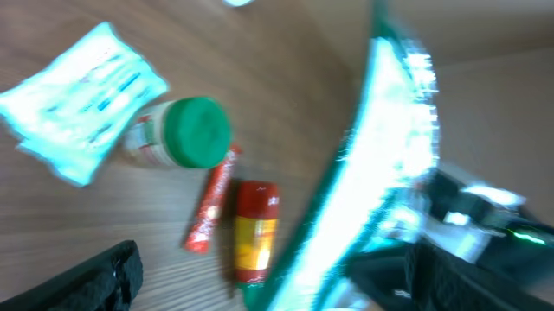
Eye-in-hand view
depth of the small green-lidded jar
Give it in cm. -> The small green-lidded jar sits about 23.1cm away.
What's the sideways correction so the jaws line up with the small green-lidded jar? Give it in cm. -> Close to 8.1cm to the left.
